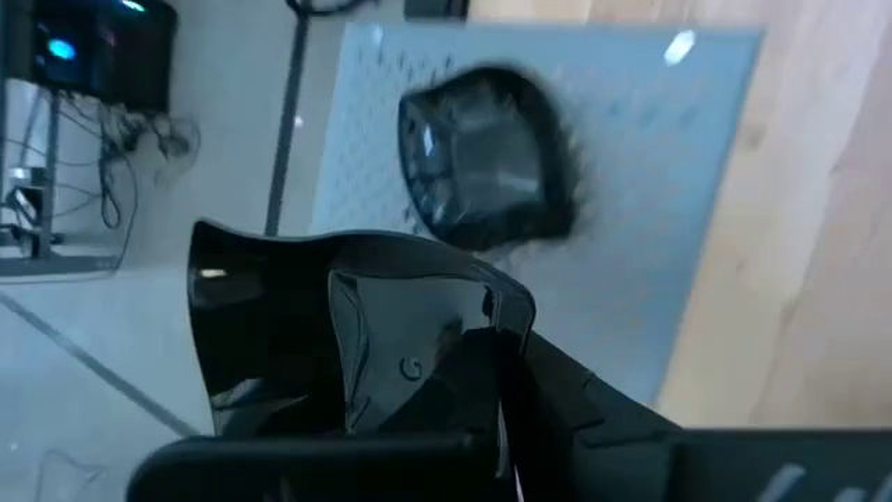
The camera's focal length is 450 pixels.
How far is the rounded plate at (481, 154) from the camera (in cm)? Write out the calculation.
True size ≈ 8.6 cm
Opposite edges: (471, 68), (502, 244)
Size in the image = √((502 − 471)² + (244 − 68)²) = 179 px
Distance from the camera = focal length × true size / size in the image = 450 × 8.6 / 179 = 21.6 cm
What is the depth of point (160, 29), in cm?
192.3
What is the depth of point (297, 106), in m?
1.66
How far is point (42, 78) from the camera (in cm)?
172.4
